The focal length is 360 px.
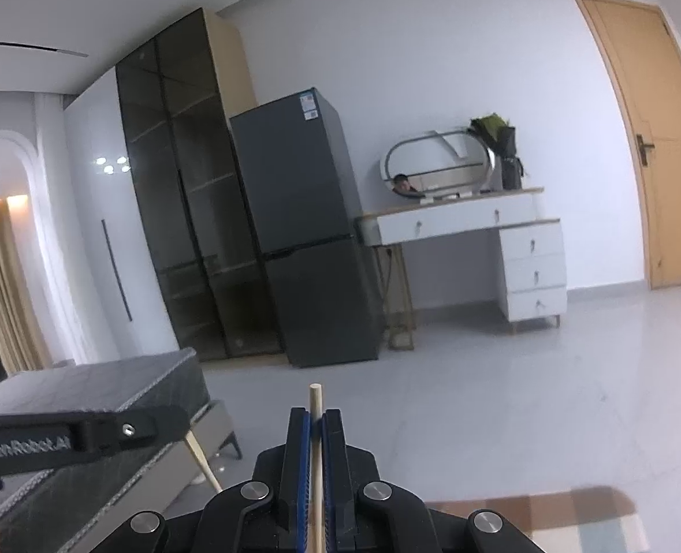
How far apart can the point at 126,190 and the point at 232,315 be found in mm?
1144

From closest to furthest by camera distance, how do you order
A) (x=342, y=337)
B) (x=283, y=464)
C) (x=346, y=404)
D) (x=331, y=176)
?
(x=283, y=464) → (x=346, y=404) → (x=331, y=176) → (x=342, y=337)

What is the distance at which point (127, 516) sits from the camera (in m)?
0.610

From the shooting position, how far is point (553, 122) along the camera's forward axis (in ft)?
5.779

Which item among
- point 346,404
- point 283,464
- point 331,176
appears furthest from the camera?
point 331,176

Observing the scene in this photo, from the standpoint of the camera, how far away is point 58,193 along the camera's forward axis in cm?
202.0

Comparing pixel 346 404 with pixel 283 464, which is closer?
pixel 283 464

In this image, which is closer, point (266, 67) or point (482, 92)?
point (482, 92)

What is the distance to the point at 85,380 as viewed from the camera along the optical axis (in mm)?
1029

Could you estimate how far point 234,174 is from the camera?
6.013 feet

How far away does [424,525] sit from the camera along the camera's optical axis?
6.0 cm

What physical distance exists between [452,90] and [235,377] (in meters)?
2.159

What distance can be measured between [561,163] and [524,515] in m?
2.114

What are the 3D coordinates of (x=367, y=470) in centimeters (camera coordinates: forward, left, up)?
(8.5, -0.8, -5.1)

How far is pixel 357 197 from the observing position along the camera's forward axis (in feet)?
6.808

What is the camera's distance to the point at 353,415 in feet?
4.319

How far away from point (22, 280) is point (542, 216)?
4.572 meters

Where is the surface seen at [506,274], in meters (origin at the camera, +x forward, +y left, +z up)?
(1.611, -0.809, 0.031)

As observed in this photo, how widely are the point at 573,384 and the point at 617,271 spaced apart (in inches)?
50.49

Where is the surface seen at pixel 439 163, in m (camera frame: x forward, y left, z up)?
(1.970, -0.580, 0.677)

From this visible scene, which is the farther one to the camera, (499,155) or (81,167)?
(81,167)

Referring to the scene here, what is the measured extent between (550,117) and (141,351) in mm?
3192

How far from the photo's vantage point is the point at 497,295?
209.5cm
